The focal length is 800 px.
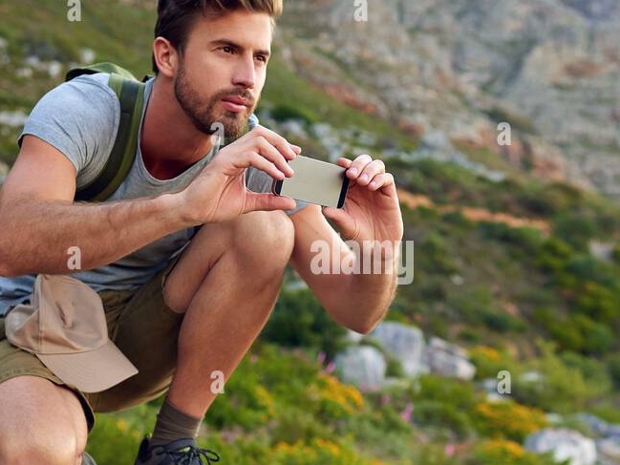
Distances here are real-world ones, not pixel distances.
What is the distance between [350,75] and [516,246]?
2920 centimetres

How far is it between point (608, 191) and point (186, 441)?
55309 millimetres

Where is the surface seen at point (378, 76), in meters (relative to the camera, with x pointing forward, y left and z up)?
(50.64, -4.34, 9.61)

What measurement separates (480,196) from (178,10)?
84.0 ft

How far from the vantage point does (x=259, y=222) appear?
2423mm

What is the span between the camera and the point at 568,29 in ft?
239

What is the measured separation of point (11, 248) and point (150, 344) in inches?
26.4

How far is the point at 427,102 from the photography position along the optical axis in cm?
4909

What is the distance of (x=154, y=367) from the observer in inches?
105

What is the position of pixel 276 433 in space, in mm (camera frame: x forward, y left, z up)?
(5744, 243, -1467)

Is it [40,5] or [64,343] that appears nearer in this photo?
[64,343]

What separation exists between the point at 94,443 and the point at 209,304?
1501 millimetres

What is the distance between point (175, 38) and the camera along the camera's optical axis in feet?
8.07

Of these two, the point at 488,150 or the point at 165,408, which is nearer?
the point at 165,408

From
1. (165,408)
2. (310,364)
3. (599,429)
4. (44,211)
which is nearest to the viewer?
(44,211)

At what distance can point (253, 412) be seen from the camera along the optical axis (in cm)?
590

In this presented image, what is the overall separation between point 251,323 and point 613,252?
21.9 meters

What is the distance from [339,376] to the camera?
831 cm

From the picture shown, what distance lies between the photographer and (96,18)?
31473 mm

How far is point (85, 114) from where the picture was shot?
2323 millimetres

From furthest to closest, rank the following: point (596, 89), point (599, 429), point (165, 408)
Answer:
point (596, 89) → point (599, 429) → point (165, 408)

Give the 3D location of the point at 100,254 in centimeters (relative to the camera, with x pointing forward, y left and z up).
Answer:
(206, 53, -6)

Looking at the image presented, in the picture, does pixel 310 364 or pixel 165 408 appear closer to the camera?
pixel 165 408
